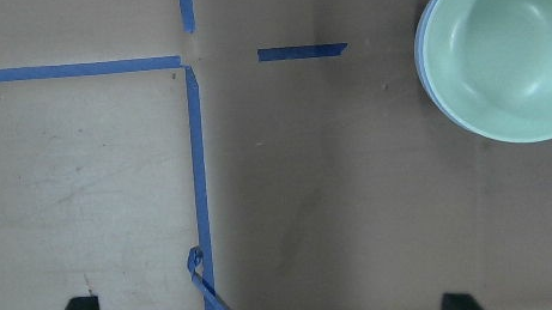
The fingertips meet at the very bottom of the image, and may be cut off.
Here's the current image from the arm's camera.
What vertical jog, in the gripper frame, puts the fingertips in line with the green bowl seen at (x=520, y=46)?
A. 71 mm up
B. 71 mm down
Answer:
A
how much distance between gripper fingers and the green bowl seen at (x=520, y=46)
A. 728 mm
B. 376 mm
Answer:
B
